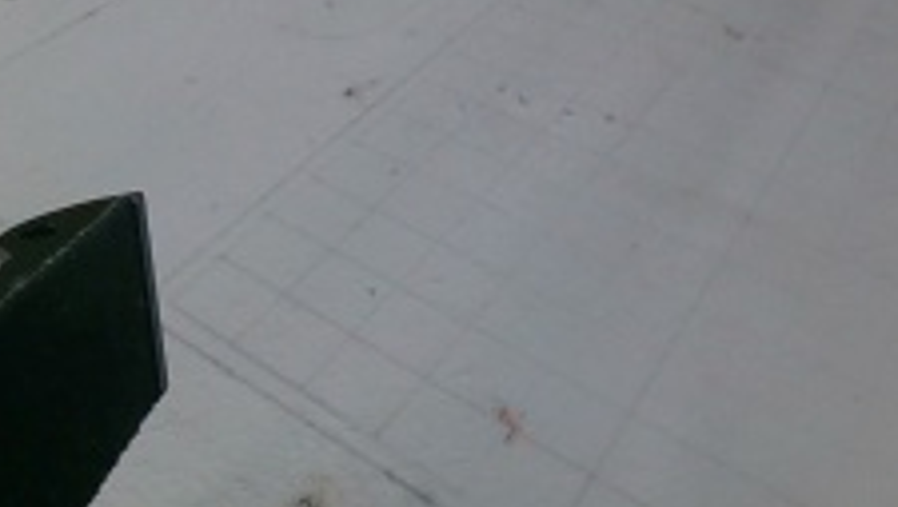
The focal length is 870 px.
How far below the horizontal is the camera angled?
48°
